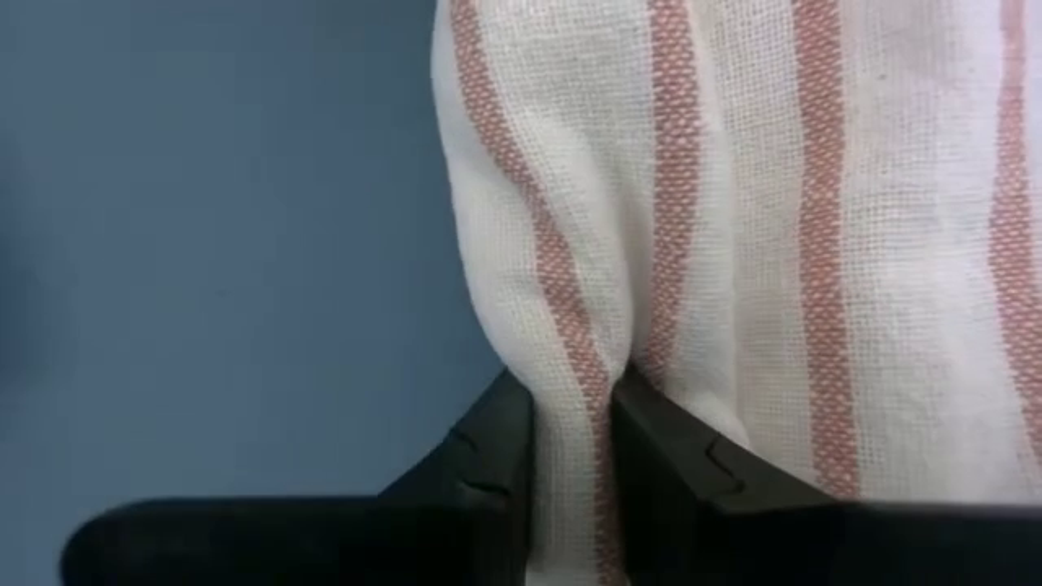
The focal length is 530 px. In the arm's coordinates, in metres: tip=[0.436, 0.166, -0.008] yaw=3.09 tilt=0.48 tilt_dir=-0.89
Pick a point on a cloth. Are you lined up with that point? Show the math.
Cloth: at (746, 165)
Going straight down, the gripper lands at: (574, 384)
Gap right in the image: about 0.033 m
Gap up in the image: about 0.044 m
Image right, in the arm's axes = (cos(yaw), sin(yaw)) = (cos(3.09), sin(3.09)) = (-0.999, 0.052)
Image up, in the arm's axes = (-sin(yaw), cos(yaw)) = (-0.052, -0.999)
Move = gap right * image right + gap up * image up = 0.033 * (-0.999, 0.052) + 0.044 * (-0.052, -0.999) = (-0.035, -0.042) m
Goal = tip + move = (0.436, 0.166) + (-0.035, -0.042) = (0.401, 0.124) m
Length of the move = sqrt((-0.035)^2 + (-0.042)^2) = 0.055 m
Lined up (within 0.02 m)? 0.055 >= 0.02, so no
